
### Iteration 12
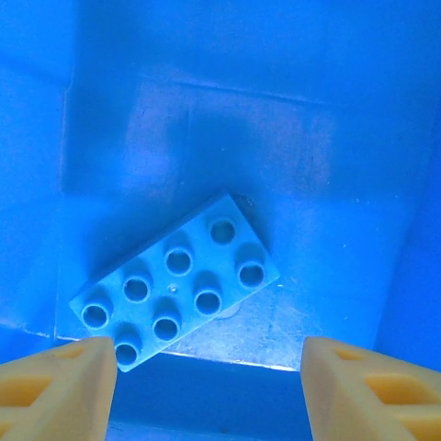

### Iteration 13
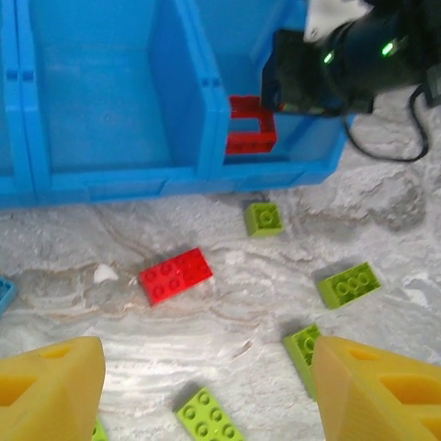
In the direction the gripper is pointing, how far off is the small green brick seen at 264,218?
28.6 cm
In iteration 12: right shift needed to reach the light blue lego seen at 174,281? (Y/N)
N
